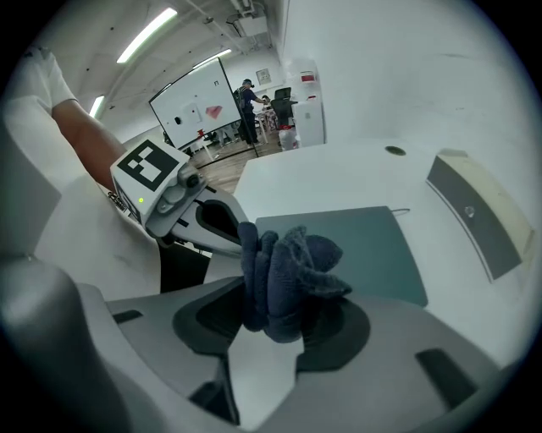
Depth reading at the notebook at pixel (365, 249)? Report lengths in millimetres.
Around 133 mm.
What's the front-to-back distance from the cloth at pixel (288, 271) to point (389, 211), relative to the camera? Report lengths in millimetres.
Around 82 mm.
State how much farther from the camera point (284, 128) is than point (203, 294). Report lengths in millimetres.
Around 1689 mm.
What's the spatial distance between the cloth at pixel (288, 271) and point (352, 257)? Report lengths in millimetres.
Around 106 mm.
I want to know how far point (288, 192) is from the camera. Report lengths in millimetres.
Around 266 mm.
